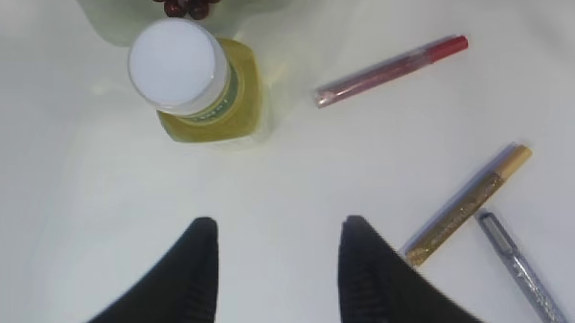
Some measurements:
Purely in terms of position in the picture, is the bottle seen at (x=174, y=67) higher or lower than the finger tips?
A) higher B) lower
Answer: A) higher
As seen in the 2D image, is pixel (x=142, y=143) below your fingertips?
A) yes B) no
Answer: B) no
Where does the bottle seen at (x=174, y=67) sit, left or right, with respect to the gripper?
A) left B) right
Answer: A) left
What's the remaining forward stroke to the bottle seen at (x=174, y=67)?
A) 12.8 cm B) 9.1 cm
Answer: B) 9.1 cm
